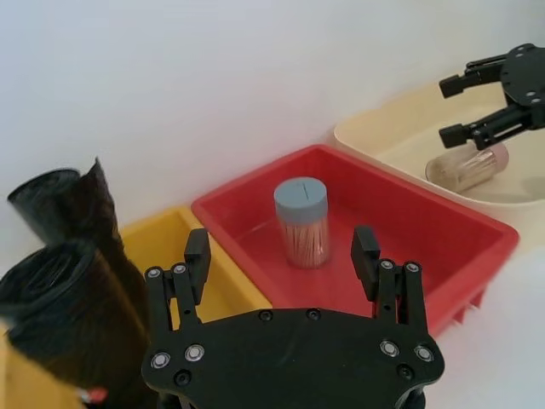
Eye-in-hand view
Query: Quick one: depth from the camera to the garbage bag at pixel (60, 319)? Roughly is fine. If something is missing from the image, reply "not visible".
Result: ~15 centimetres
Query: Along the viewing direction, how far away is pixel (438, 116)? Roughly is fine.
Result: ~55 centimetres
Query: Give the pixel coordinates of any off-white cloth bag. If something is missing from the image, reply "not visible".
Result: not visible
